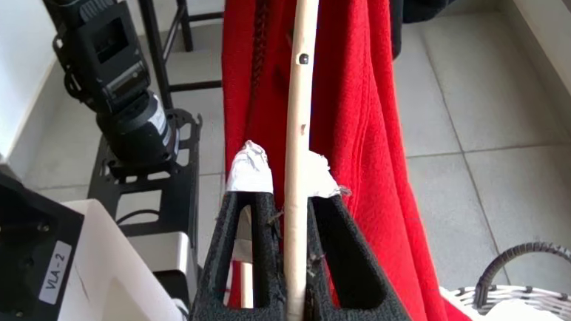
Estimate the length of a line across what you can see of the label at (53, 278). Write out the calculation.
True size ~ 3.8 cm
Edge pixels: (46, 303), (64, 243)
Size in the image = sqrt((64 - 46)**2 + (303 - 243)**2) = 63 px
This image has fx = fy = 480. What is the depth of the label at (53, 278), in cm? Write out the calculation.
Depth = focal length * true size / size in the image = 480 * 3.8 / 63 = 29.0 cm
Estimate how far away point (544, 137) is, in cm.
114.2
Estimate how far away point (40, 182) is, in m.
1.373
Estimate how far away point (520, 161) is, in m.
1.111
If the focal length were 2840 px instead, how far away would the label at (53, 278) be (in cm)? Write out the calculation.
Depth = focal length * true size / size in the image = 2840 * 3.8 / 63 = 171.3 cm
